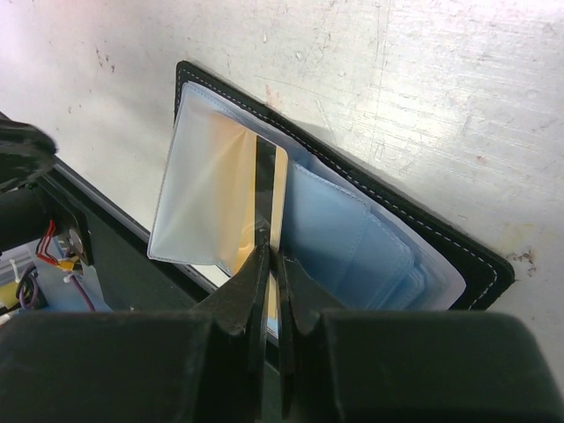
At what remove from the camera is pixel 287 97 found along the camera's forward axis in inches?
5.18

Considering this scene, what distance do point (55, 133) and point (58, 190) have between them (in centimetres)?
6.7

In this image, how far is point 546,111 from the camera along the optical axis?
8.2 cm

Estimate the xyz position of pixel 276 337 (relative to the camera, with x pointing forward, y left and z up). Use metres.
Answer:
(0.221, 0.002, -0.081)

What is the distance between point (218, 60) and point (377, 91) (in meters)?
0.075

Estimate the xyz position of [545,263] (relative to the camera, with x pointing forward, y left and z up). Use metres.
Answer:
(0.093, -0.072, -0.014)

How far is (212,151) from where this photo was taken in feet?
0.531

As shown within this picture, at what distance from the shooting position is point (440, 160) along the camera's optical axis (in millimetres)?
102

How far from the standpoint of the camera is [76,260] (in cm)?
43.1

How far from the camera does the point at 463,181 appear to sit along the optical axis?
100mm

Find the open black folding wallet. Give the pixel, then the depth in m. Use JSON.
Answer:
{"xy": [352, 239], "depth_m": 0.122}

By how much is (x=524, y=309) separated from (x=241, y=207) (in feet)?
0.359

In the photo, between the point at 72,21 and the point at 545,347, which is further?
the point at 72,21

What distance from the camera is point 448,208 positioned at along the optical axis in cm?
10.6

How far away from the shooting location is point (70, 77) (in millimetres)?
261

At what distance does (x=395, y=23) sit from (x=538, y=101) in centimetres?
4.3

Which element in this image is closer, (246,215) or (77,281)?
(246,215)

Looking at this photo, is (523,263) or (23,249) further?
(23,249)
